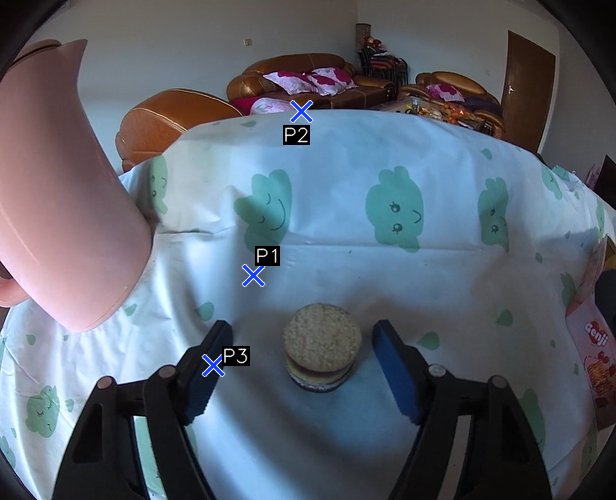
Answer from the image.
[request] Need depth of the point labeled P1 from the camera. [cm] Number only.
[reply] 14.0
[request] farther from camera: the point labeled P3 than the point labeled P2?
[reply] no
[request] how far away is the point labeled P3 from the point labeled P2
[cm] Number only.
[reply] 20.0
